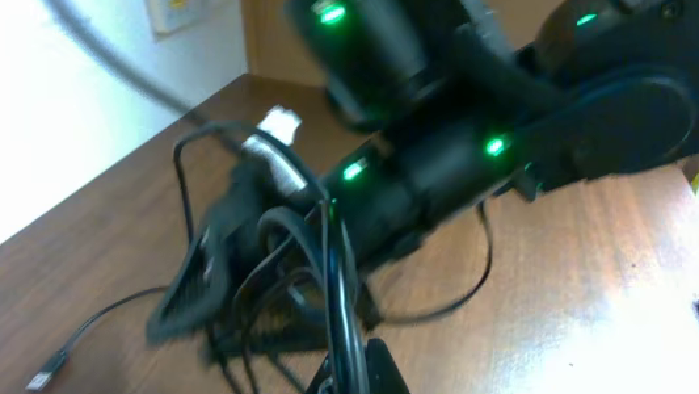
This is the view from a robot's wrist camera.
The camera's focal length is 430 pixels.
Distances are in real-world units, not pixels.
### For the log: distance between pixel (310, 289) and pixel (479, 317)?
~27.8 cm

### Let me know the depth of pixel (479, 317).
~41.4 cm

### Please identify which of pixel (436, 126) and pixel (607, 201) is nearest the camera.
pixel (436, 126)

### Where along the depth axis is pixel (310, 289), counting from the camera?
~19.1 cm

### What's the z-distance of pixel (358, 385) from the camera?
~7.0 cm

